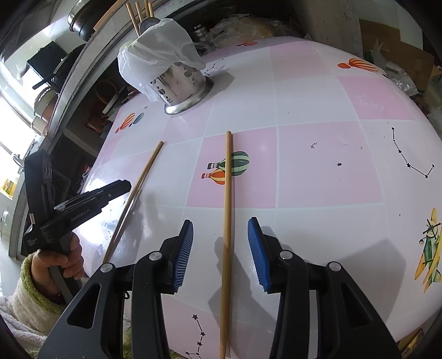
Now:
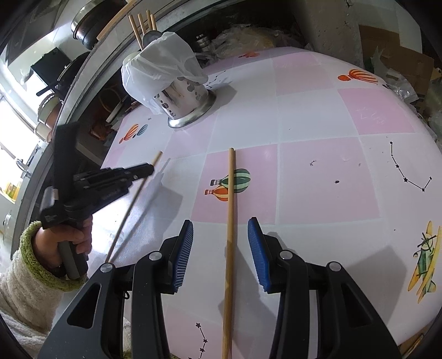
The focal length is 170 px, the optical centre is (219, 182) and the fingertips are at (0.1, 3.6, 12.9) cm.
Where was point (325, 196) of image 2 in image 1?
[325, 178]
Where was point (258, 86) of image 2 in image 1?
[256, 72]
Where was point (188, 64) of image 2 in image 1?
[185, 50]
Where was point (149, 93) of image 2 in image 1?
[145, 79]
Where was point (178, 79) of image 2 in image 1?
[175, 64]
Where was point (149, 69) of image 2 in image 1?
[145, 54]
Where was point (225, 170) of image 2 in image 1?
[222, 153]
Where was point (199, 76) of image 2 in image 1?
[197, 62]
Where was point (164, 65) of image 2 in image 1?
[161, 51]
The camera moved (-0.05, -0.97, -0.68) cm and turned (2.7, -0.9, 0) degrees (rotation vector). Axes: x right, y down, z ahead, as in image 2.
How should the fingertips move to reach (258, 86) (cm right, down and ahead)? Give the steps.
Same point in image 1: (256, 72)
Lens distortion: too large to triangulate
Estimated depth ≈ 26.6 cm
Right of the camera ≈ 7.1 cm
Down from the camera ≈ -17.4 cm
From the fingertips = (right, down, depth) - fingertips = (7.1, -17.4, 26.6) - (0.1, 3.6, 12.9) = (7.0, -21.0, 13.7) cm
Between the fingers? no
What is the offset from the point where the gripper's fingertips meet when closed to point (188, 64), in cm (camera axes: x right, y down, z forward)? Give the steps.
Same point in image 1: (185, 50)
Lens distortion: too large to triangulate
Estimated depth ≈ 22.7 cm
Right of the camera ≈ -5.1 cm
Down from the camera ≈ -19.4 cm
From the fingertips = (right, down, depth) - fingertips = (-5.1, -19.4, 22.7) - (0.1, 3.6, 12.9) = (-5.2, -23.0, 9.8) cm
Between the fingers? no
